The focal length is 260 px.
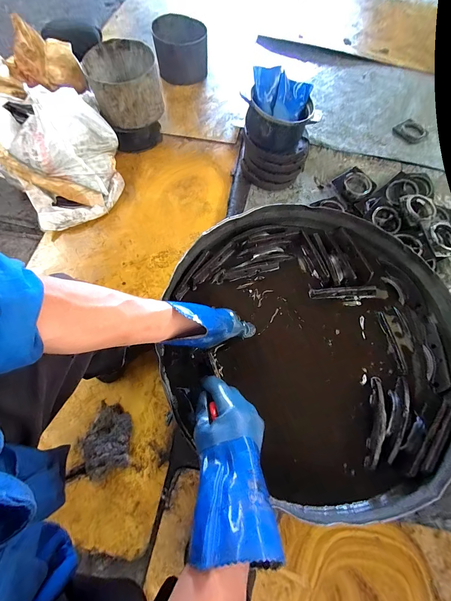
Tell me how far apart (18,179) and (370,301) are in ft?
4.108

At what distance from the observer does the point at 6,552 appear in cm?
30.0

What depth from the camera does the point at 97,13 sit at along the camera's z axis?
172.3 cm

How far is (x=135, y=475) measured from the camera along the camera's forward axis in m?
0.740

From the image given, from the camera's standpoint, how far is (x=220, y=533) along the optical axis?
0.268m

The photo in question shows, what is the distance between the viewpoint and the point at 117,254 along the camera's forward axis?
1.002m

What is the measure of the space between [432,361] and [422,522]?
0.528 m

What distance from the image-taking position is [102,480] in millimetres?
722

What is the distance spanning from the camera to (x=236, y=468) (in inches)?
12.20

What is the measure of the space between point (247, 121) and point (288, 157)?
0.645 feet

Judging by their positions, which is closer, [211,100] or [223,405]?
[223,405]

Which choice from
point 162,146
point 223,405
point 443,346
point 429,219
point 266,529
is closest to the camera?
point 266,529

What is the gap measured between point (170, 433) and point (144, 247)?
0.675 meters

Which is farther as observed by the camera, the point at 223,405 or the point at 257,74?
the point at 257,74

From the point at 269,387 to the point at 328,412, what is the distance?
0.385 feet

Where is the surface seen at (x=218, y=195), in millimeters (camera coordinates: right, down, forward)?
(-28, -448, 1132)

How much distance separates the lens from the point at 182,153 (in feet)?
4.114

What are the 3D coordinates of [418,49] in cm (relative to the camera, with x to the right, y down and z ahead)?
(117.3, -153.1, 161.1)

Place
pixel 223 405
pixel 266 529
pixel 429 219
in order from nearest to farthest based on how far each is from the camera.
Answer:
pixel 266 529, pixel 223 405, pixel 429 219

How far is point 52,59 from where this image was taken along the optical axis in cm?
100.9

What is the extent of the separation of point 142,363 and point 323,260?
63.3 cm

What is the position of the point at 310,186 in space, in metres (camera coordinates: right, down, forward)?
(0.368, -0.492, 1.145)
